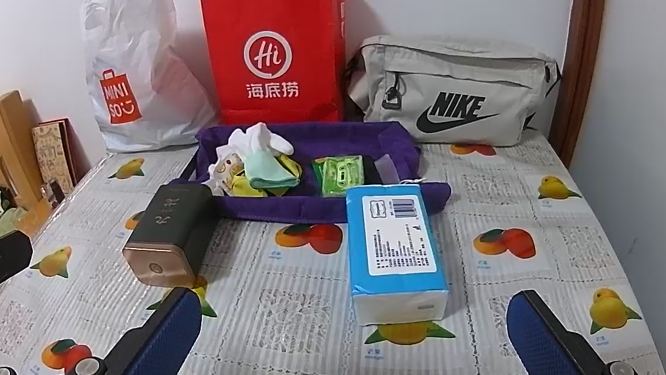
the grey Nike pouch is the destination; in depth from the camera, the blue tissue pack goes farther
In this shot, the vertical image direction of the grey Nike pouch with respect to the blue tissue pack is up.
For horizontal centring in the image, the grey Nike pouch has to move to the left.
